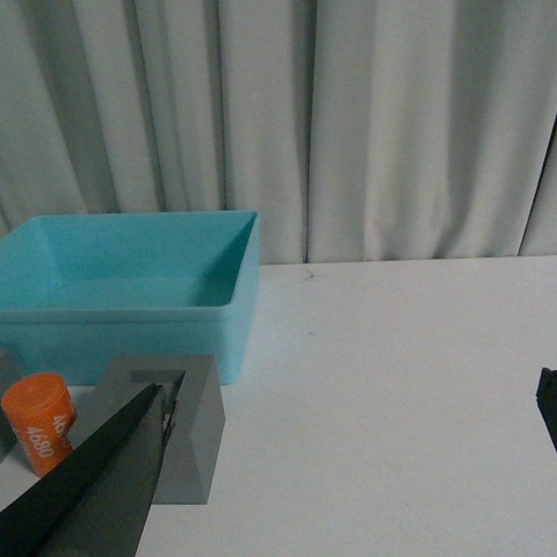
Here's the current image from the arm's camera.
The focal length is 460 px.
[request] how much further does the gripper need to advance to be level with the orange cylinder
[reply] 0.183 metres.
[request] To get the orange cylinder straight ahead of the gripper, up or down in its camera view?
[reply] Down.
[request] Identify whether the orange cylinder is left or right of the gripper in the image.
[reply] Left.
